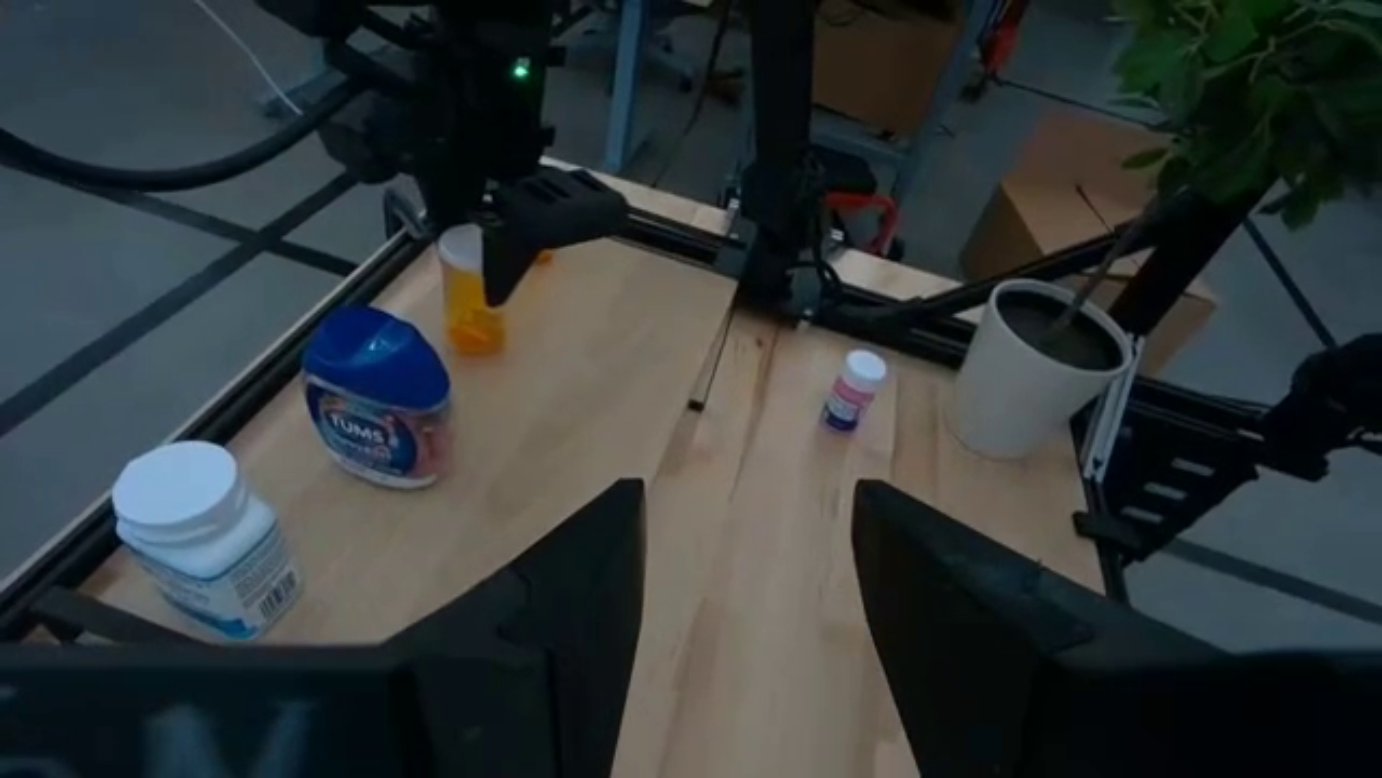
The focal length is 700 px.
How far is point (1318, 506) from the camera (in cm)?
208.1
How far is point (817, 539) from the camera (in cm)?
58.4
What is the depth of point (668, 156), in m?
2.780
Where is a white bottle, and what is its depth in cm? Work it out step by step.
Location: (199, 532)
Edges: (153, 578), (259, 499)
Span in the image = √((259 − 153)² + (578 − 499)²) = 132 px
Physical span ≈ 4.9 cm
Distance from the camera = focal length × physical span / span in the image = 700 × 4.9 / 132 = 26.0 cm
